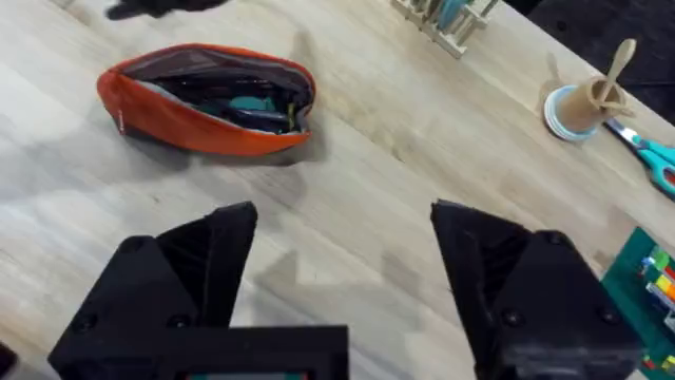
Would the bag make it through a 20 centimetres-wide passage? True or false?
true
Measure the wooden rack located at (443, 21) to the green mat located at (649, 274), straight line. (in centimeters)
43.8 centimetres
What is the maximum extent of the bag in centimeters?
22.4 centimetres
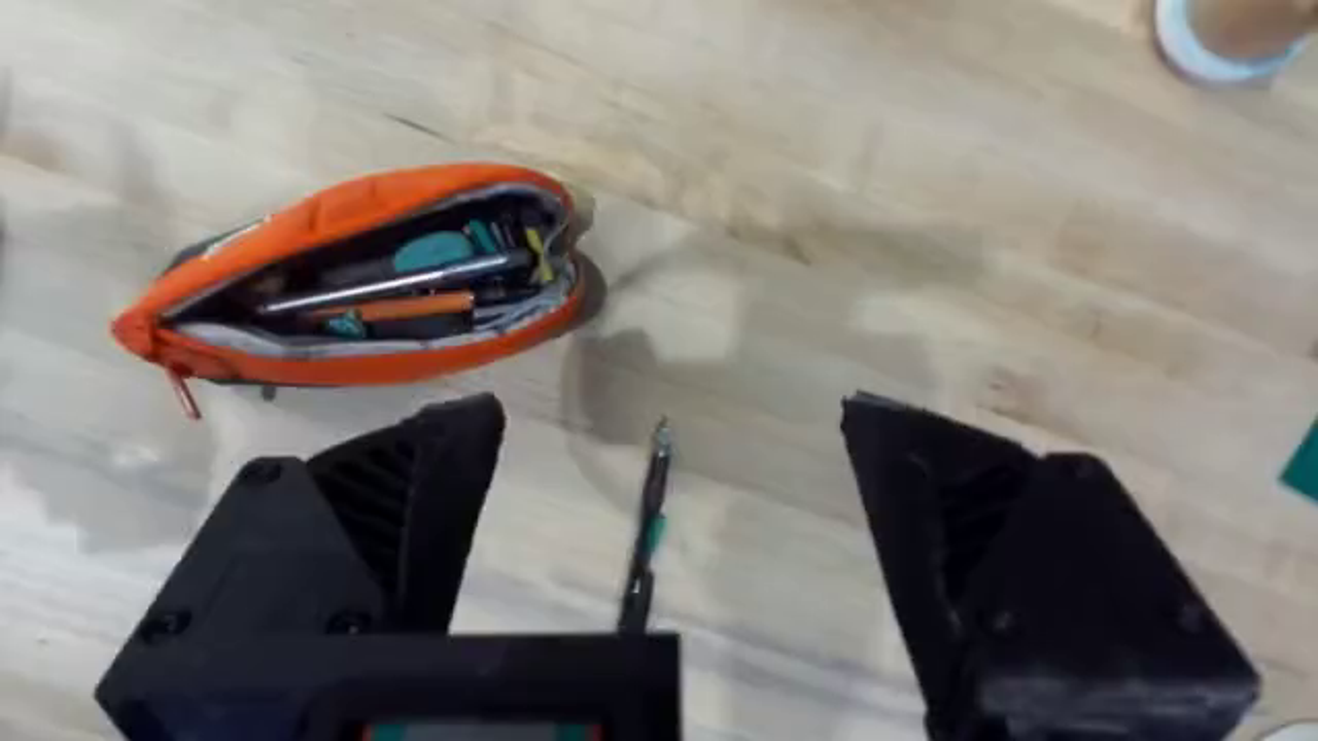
Would the open pouch make it through a 20 centimetres-wide passage? True or false?
true
Measure the open pouch located at (363, 276) to the pen located at (647, 523), straight line. (in centimeters)
20.7 centimetres
